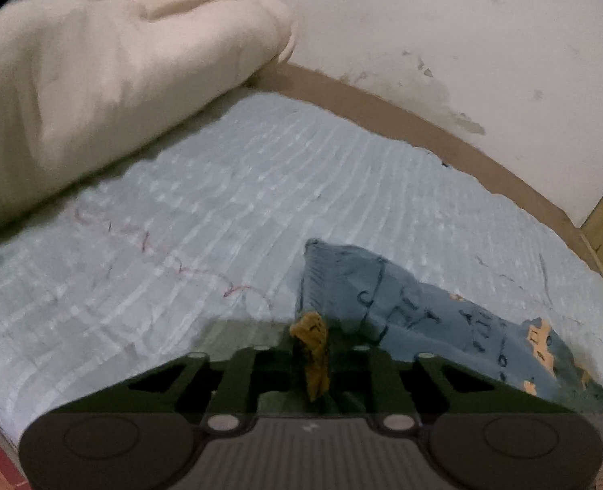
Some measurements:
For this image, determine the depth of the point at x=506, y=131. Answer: 41.2 inches
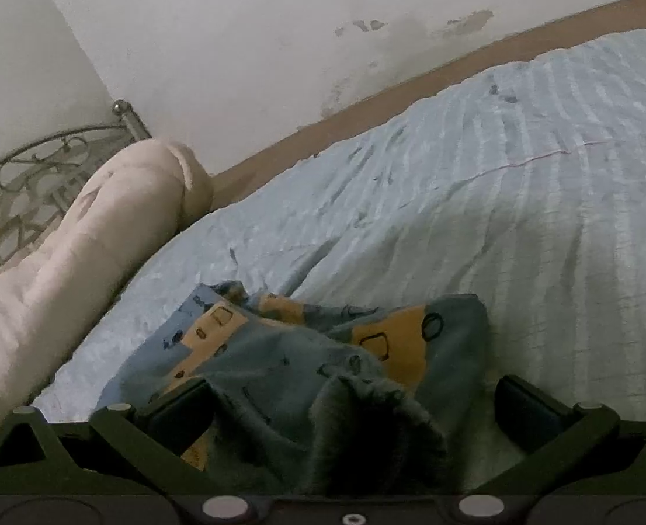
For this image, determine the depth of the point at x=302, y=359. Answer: 6.0 inches
